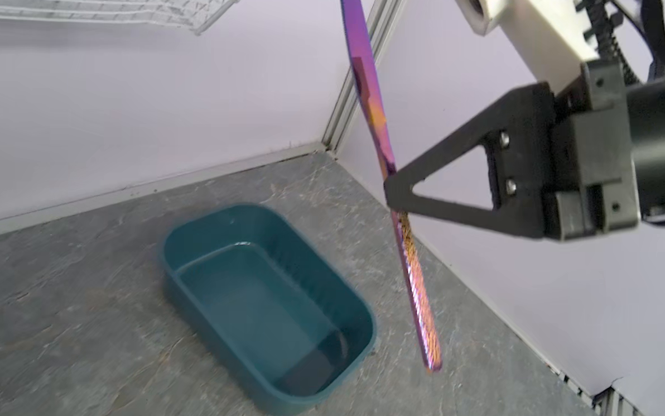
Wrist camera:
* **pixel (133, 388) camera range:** 0.372 m.
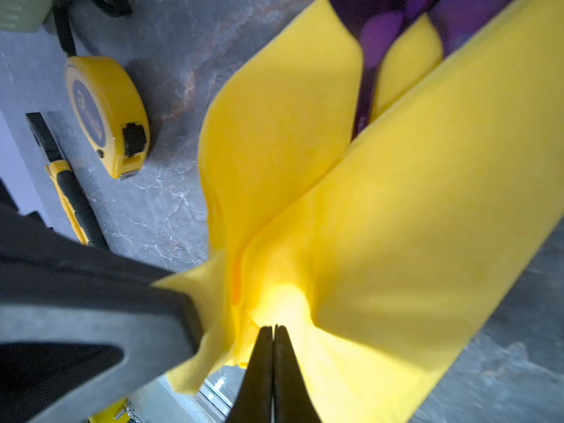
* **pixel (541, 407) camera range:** 0.083 m.
